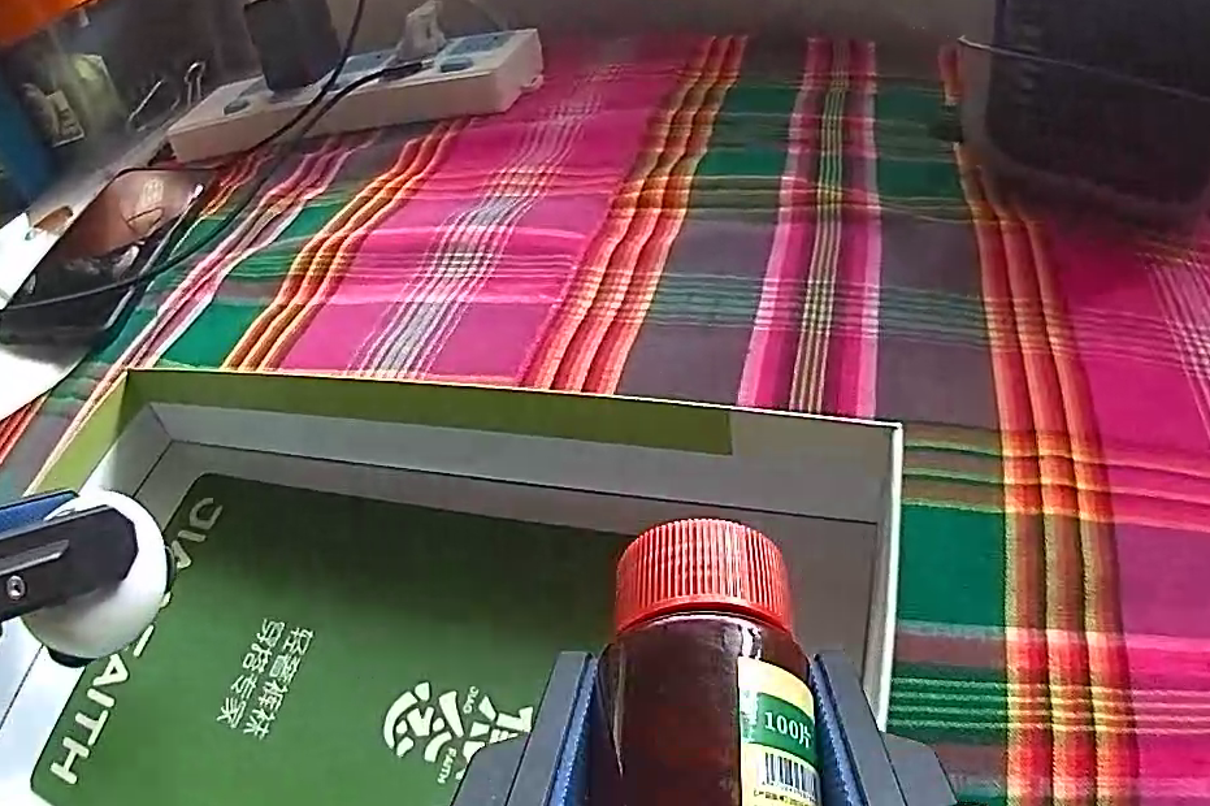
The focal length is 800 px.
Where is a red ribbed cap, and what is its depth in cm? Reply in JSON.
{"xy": [688, 563], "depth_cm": 11.3}
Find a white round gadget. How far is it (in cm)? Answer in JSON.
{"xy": [89, 627], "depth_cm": 15.0}
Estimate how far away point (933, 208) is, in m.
0.291
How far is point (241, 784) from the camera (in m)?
0.158
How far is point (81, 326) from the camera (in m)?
0.280
